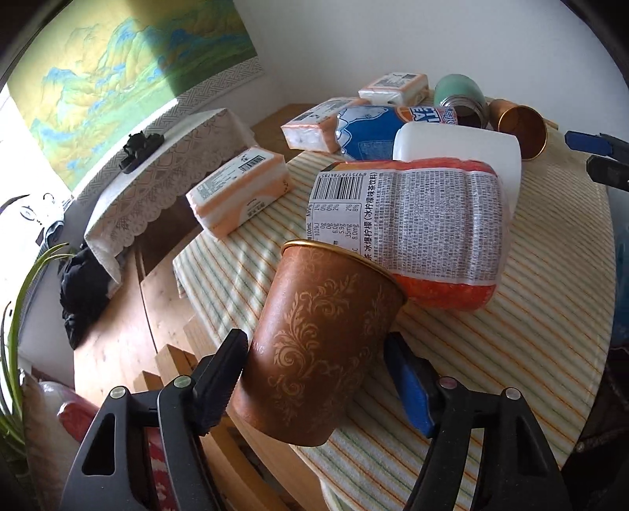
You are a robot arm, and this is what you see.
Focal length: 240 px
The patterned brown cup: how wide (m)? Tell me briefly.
The patterned brown cup: about 0.053 m.
